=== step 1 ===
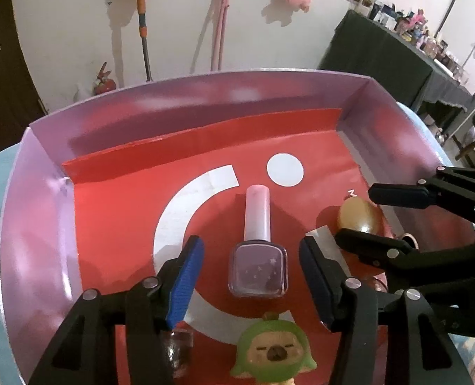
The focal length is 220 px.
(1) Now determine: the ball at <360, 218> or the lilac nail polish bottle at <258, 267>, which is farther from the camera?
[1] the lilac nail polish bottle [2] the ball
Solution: 2
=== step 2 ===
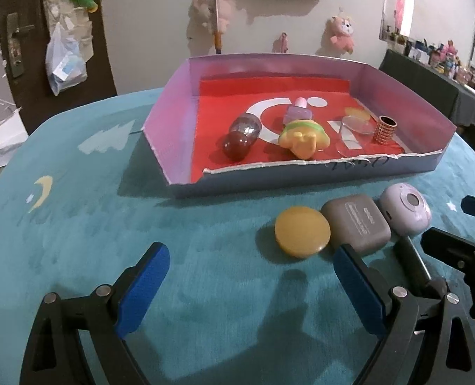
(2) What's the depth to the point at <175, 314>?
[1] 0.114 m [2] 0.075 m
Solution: 1
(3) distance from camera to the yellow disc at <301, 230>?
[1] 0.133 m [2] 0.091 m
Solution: 1
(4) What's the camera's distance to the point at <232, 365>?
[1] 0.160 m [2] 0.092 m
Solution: 2
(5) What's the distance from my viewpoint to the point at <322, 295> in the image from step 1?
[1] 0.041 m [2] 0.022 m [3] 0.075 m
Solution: 3
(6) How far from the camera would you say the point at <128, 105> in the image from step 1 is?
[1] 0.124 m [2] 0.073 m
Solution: 1
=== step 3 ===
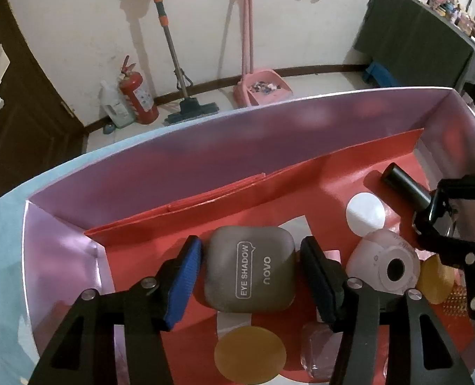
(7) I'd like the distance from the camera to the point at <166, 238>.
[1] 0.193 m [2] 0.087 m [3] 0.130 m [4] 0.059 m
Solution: 3
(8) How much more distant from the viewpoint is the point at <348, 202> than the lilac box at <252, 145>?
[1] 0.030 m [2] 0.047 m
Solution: 1
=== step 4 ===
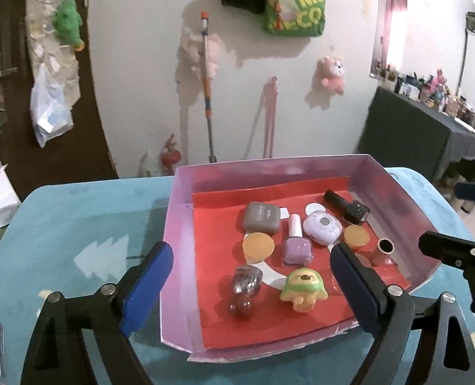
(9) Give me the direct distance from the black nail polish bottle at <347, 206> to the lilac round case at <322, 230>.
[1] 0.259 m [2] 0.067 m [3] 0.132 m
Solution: 2
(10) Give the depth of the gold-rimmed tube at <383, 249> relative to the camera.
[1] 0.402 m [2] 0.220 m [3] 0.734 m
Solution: 2
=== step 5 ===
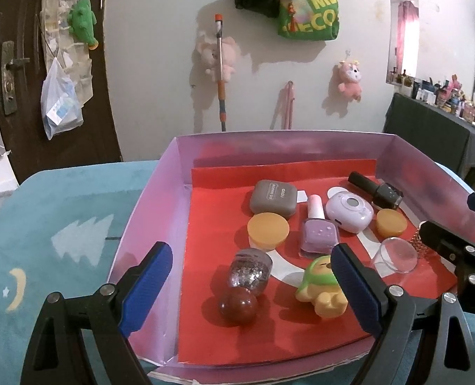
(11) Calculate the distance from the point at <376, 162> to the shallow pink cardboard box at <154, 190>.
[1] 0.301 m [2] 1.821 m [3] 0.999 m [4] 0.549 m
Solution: 1
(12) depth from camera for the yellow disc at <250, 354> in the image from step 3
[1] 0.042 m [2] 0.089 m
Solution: 2
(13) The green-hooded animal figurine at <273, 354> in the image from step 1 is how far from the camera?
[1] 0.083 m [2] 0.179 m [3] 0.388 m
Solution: 1
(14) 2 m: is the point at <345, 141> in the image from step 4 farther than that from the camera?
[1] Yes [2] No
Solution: 2
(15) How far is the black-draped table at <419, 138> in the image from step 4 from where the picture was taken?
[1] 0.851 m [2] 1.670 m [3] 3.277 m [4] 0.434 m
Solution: 1
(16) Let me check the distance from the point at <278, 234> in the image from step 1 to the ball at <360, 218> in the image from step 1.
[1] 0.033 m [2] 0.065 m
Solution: 2
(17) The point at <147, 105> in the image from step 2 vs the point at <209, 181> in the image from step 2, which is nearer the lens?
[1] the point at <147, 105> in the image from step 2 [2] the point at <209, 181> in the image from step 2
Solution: 2
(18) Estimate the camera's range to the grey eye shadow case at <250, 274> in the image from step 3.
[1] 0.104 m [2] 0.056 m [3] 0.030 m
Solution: 1
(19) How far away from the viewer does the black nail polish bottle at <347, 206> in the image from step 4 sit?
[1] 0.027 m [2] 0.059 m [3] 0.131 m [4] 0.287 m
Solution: 4
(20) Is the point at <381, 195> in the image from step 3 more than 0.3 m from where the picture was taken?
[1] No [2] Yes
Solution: 1
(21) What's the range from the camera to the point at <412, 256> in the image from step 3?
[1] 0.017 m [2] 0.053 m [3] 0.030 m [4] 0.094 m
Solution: 4
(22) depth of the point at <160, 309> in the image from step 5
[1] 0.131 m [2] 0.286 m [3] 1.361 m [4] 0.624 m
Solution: 1
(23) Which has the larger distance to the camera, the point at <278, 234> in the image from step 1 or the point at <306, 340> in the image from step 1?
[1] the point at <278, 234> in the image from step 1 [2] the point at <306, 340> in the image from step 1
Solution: 1
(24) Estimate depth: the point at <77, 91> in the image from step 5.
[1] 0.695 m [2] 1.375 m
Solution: 1
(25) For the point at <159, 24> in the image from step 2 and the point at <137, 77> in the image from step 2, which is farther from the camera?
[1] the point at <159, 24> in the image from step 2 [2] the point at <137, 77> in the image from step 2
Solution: 2
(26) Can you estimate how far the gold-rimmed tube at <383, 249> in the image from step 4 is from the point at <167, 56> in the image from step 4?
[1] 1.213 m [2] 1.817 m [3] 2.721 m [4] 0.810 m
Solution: 1
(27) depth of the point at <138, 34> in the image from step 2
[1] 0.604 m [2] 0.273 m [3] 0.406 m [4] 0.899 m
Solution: 4
